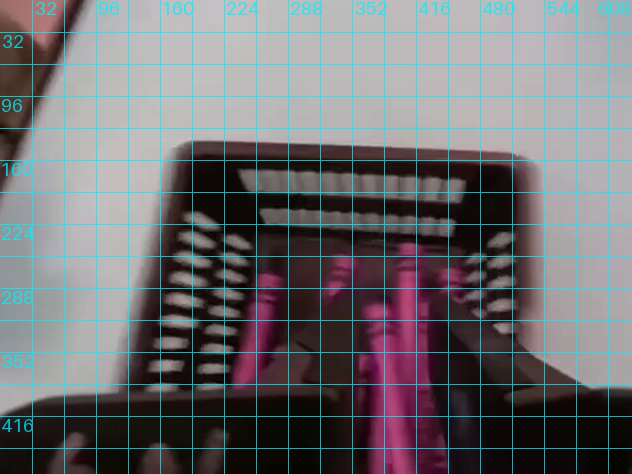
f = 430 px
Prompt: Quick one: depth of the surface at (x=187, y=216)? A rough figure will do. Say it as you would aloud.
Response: Fourteen centimetres.

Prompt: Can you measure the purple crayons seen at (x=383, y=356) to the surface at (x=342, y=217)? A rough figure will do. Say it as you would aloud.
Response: Five centimetres.

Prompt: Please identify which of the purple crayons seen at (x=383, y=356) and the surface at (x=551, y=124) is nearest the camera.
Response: The purple crayons seen at (x=383, y=356).

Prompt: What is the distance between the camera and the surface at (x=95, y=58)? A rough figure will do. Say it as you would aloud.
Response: Twenty-three centimetres.

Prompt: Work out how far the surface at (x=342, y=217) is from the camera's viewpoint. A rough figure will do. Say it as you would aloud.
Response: Sixteen centimetres.

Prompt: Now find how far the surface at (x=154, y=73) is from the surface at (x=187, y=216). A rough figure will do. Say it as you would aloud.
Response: Twelve centimetres.

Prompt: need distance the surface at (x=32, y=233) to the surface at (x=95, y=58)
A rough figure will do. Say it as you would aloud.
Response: Ten centimetres.

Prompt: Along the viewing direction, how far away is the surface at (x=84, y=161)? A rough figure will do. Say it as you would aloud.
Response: Twenty-one centimetres.

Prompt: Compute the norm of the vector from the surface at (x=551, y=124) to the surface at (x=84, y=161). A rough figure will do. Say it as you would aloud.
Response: Twenty-one centimetres.

